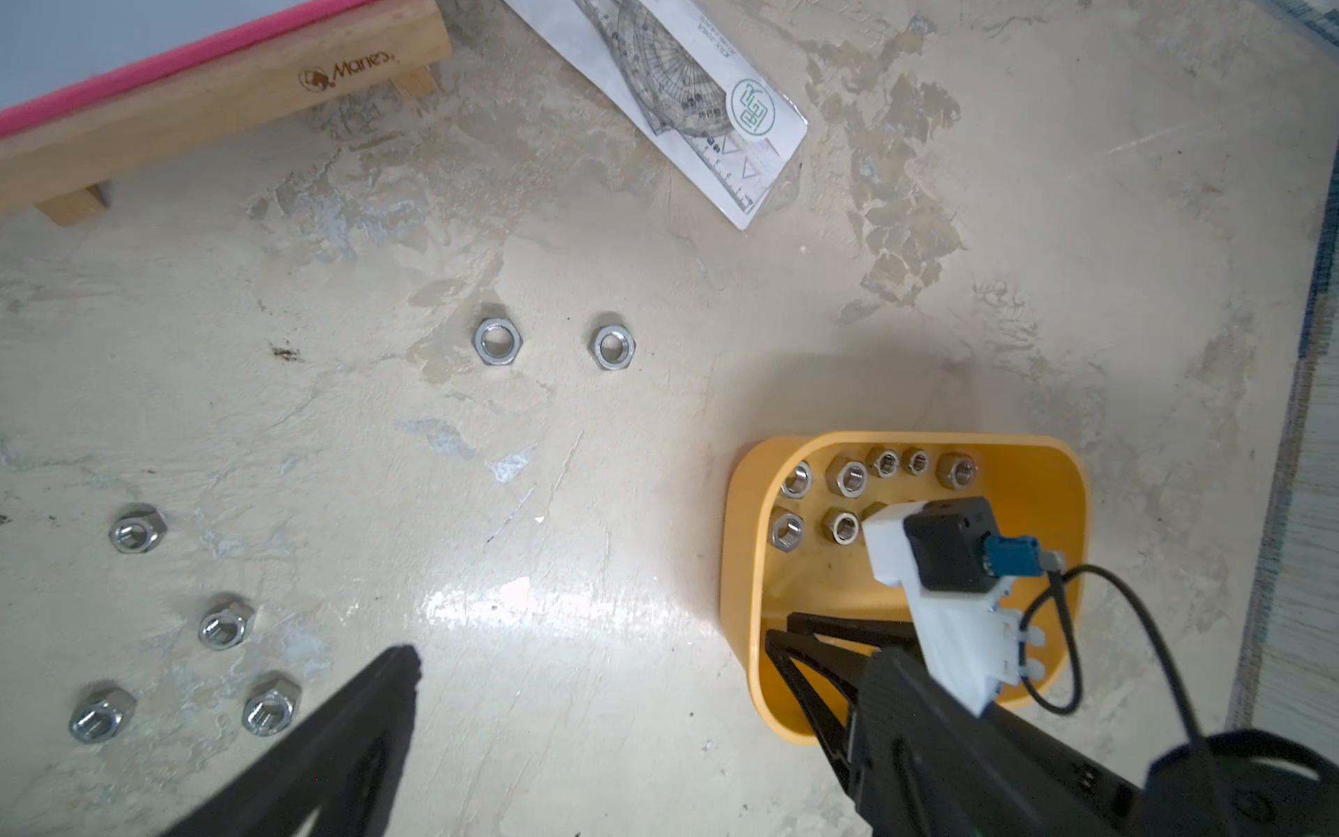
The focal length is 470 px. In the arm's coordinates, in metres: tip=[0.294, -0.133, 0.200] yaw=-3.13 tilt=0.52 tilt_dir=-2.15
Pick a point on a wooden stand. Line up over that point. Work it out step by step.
Wooden stand: pixel (217, 94)
Where the gripper would land: (553, 485)
Error right in the image ~ -0.125 m
Error up in the image ~ 0.155 m
Image right, in the arm's axes = (cos(yaw), sin(yaw)) = (cos(-3.13), sin(-3.13)) = (-1.000, -0.012)
Image up, in the arm's axes = (-sin(yaw), cos(yaw)) = (0.012, -1.000)
Move = error right * image right + error up * image up = -0.125 * (-1.000, -0.012) + 0.155 * (0.012, -1.000) = (0.127, -0.153) m
Goal = tip + move = (0.294, -0.133) + (0.127, -0.153) = (0.421, -0.286) m
Length of the move = sqrt(0.127**2 + (-0.153)**2) = 0.199 m
Lined up before the move (within 0.02 m)? 0.199 >= 0.02, so no
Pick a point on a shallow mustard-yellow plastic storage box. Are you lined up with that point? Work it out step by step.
Shallow mustard-yellow plastic storage box: pixel (738, 565)
Where the gripper would land: (553, 485)
Error right in the image ~ 0.102 m
Error up in the image ~ -0.044 m
Image right, in the arm's axes = (cos(yaw), sin(yaw)) = (cos(-3.13), sin(-3.13)) = (-1.000, -0.012)
Image up, in the arm's axes = (-sin(yaw), cos(yaw)) = (0.012, -1.000)
Move = error right * image right + error up * image up = 0.102 * (-1.000, -0.012) + (-0.044) * (0.012, -1.000) = (-0.103, 0.043) m
Goal = tip + move = (0.294, -0.133) + (-0.103, 0.043) = (0.191, -0.090) m
Length of the move = sqrt((-0.103)**2 + 0.043**2) = 0.112 m
Lined up (within 0.02 m)? 0.112 >= 0.02, so no
